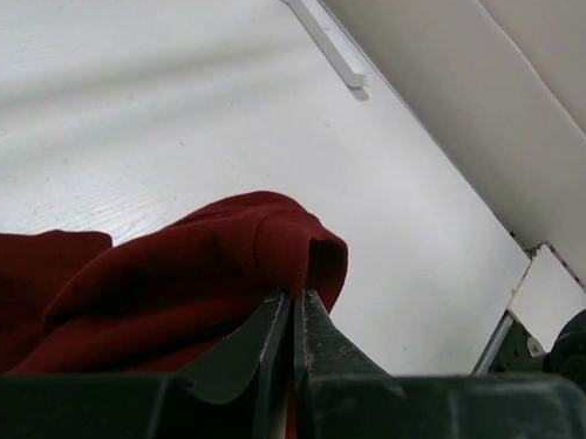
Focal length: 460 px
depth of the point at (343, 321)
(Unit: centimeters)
roughly 41.1 cm
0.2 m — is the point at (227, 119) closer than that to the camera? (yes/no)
no
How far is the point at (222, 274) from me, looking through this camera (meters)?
roughly 0.165 m
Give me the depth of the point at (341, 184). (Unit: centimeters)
roughly 50.6 cm
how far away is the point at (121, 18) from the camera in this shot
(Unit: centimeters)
roughly 45.9 cm
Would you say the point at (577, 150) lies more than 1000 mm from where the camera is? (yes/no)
no
